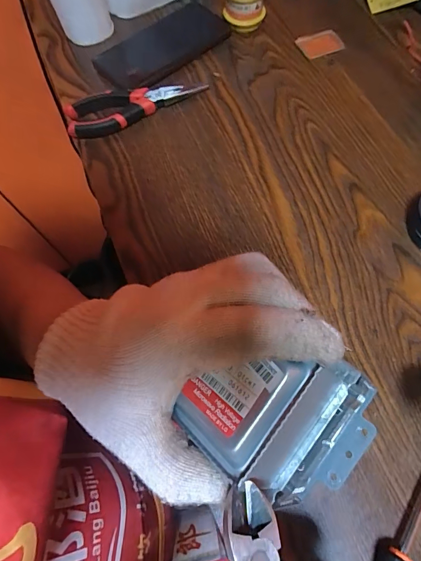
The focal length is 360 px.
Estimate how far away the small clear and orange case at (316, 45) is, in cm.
44.0
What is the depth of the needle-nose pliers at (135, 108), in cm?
39.7
